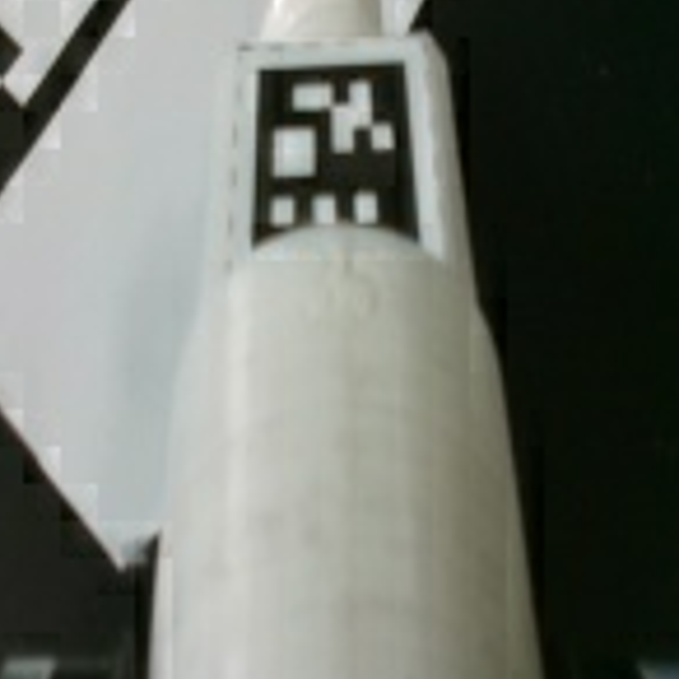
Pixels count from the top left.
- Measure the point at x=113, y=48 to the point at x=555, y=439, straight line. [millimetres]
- 93 millimeters
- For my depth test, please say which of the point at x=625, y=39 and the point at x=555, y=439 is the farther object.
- the point at x=625, y=39
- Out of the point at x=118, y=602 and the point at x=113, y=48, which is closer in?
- the point at x=118, y=602
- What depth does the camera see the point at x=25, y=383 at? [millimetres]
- 120 millimeters
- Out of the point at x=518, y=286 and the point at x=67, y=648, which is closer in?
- the point at x=67, y=648
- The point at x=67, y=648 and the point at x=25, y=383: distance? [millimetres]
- 28 millimeters
